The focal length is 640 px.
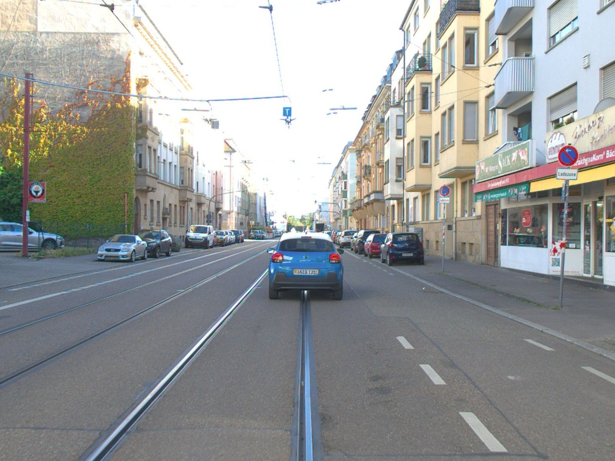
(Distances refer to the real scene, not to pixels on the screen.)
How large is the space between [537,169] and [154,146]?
35.4 meters

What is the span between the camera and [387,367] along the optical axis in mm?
7478

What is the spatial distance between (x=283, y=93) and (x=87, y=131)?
1047 inches

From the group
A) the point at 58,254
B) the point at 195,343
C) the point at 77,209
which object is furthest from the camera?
the point at 77,209

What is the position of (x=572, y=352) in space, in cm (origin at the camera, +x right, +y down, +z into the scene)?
(362, 159, 864)

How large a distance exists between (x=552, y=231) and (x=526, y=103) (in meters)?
4.90

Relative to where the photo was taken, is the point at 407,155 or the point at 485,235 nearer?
the point at 485,235

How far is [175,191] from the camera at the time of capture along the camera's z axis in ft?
199

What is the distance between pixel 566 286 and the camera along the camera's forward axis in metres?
17.8

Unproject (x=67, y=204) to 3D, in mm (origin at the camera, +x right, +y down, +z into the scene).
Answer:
(-16815, -1712, 45239)

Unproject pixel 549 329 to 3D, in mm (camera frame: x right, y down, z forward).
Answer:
(4042, 1572, 10584)

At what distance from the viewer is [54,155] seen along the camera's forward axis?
45.4 m

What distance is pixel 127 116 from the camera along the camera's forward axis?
149ft

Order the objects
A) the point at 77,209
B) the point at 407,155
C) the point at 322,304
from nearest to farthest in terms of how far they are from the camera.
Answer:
the point at 322,304 → the point at 407,155 → the point at 77,209

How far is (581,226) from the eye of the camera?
63.8ft

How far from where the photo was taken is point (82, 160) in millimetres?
45350

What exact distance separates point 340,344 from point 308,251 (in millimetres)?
4938

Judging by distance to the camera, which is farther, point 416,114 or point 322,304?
point 416,114

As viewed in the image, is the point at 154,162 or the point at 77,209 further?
the point at 154,162

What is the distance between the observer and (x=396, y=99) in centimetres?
5414

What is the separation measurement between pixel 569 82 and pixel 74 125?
36.3 meters

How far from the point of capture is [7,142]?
45.4 metres

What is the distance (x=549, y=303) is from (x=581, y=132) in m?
4.25
